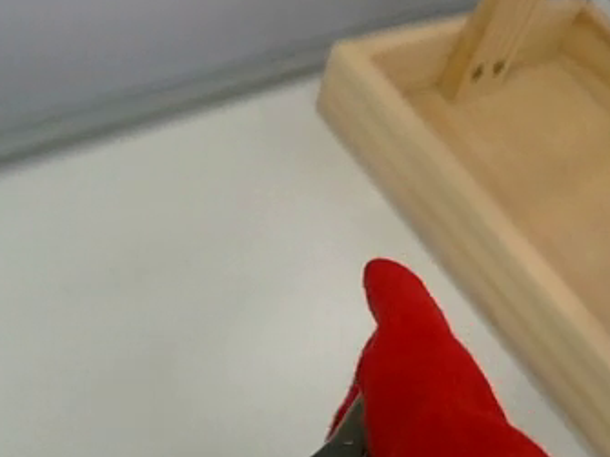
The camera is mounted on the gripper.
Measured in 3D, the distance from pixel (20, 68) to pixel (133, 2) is 3 inches.
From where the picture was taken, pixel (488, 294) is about 15 inches away.
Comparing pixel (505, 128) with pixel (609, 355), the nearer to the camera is pixel (609, 355).
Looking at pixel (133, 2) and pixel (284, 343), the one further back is pixel (133, 2).
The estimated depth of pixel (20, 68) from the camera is 18 inches.
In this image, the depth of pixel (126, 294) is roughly 14 inches.
